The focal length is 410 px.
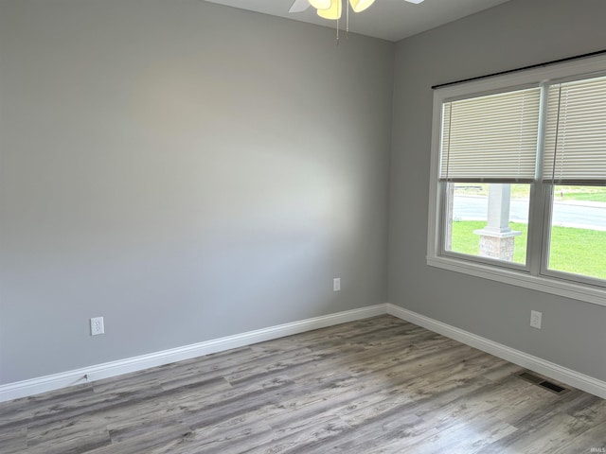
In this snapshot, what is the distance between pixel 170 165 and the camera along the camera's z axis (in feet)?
9.74

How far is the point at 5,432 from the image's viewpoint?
7.33 feet

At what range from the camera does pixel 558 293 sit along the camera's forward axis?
109 inches

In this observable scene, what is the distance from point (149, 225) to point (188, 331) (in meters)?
0.88

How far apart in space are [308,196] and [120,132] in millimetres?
1577

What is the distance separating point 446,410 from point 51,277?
2.62 m

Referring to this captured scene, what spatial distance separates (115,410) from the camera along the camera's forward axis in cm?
247

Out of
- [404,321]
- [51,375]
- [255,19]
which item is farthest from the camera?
[404,321]

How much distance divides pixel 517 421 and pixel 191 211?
2526 millimetres

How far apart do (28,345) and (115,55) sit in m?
1.97

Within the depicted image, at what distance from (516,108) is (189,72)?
241 cm

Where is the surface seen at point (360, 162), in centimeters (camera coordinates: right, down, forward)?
(55, -62, 390)

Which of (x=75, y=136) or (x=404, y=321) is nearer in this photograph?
(x=75, y=136)

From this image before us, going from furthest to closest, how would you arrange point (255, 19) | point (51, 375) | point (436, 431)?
point (255, 19), point (51, 375), point (436, 431)

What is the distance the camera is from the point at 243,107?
3219 mm

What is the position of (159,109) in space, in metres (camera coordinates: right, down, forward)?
(-1.02, -0.84, 2.89)

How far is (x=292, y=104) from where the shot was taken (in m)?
3.44

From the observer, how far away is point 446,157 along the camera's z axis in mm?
3527

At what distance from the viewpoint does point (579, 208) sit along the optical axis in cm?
269

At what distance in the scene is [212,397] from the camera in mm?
2609

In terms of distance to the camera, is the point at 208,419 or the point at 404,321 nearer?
the point at 208,419

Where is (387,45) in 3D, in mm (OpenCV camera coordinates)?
(811, -1736, 3902)

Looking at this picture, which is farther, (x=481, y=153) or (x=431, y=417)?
(x=481, y=153)
